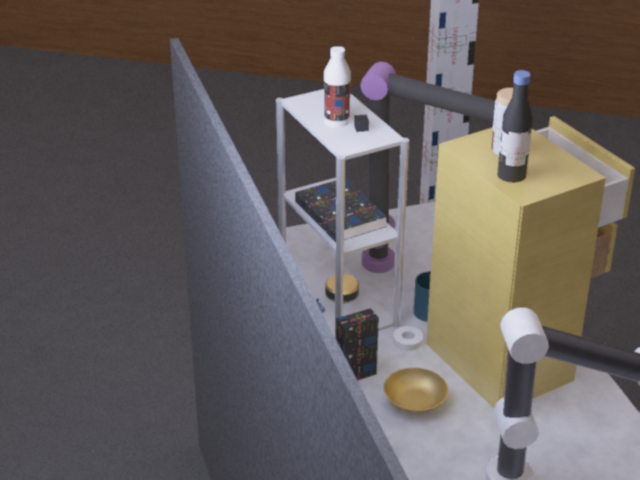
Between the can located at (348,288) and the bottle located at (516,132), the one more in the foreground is the bottle.
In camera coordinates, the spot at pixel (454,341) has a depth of 2.8 m.
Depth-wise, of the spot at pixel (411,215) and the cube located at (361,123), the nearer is the cube located at (361,123).
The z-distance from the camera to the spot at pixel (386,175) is 3.0 m.
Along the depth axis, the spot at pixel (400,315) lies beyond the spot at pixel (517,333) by 0.7 m.
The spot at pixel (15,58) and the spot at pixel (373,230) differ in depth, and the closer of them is the spot at pixel (373,230).
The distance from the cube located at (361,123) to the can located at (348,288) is 0.5 m.
